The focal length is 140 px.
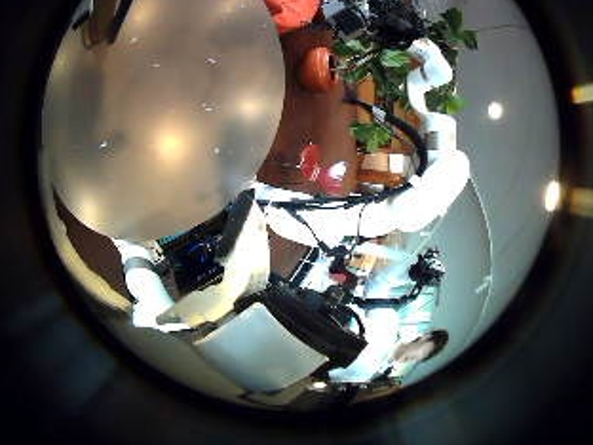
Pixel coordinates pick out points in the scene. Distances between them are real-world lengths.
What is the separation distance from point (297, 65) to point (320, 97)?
0.908 metres

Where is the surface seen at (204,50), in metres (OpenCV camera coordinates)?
(-0.255, -0.377, 0.134)

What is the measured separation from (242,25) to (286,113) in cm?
146.6

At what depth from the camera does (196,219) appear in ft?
1.271

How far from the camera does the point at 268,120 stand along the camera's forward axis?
17.08 inches

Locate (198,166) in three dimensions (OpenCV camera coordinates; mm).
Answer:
(-262, -120, 320)

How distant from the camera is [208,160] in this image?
334 mm

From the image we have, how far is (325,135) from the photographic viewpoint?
8.451 ft

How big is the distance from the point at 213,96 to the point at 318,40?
292.0cm

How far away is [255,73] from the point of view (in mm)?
280

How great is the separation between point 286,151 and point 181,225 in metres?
1.654

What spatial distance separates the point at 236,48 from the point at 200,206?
492mm

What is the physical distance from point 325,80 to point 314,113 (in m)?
0.830

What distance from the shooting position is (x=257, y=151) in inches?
18.09

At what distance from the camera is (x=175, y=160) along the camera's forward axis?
264 millimetres

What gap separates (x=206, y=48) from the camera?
13.2 cm

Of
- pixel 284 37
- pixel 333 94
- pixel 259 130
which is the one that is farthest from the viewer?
pixel 333 94

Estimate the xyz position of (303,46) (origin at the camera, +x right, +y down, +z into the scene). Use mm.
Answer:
(92, -2369, 955)

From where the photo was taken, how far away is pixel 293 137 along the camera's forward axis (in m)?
1.726

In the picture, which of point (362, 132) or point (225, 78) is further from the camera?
point (362, 132)

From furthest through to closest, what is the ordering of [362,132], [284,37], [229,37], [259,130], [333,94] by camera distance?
[333,94], [362,132], [284,37], [259,130], [229,37]

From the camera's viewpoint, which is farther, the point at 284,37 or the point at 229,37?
the point at 284,37

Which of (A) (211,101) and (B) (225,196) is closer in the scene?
(A) (211,101)
